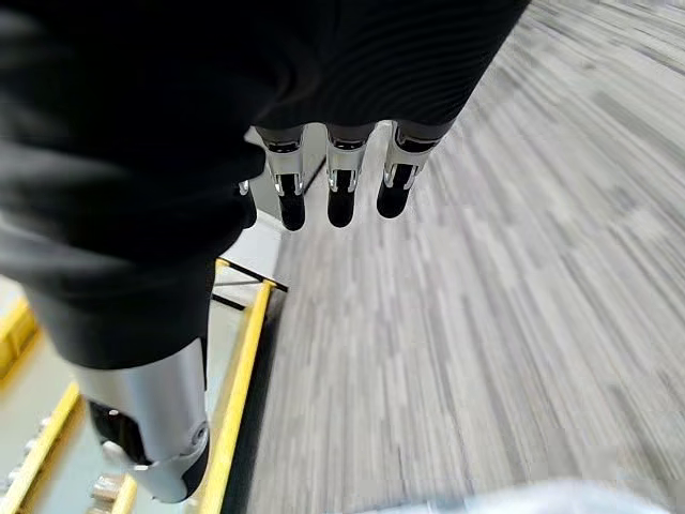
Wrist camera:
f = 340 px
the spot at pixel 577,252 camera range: 559 millimetres.
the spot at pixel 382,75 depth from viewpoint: 75 millimetres.
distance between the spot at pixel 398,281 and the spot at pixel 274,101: 913 millimetres.
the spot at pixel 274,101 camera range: 62 millimetres.
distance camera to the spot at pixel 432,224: 946 millimetres.
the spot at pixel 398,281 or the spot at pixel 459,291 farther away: The spot at pixel 398,281.
